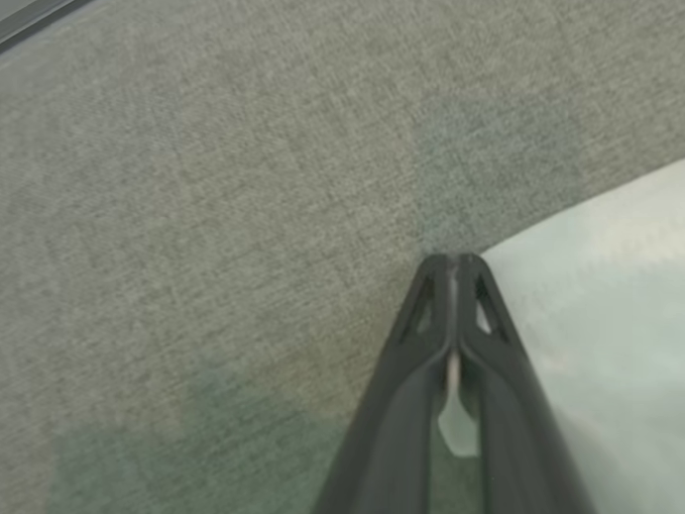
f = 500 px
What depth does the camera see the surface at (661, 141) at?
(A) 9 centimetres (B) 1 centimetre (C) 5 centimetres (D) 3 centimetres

A

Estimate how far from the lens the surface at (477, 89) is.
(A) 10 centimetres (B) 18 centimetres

A

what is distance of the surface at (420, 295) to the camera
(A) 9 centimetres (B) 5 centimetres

A

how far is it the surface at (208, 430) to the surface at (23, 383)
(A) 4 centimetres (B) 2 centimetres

A

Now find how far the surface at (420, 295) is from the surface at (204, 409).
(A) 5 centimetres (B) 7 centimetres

A

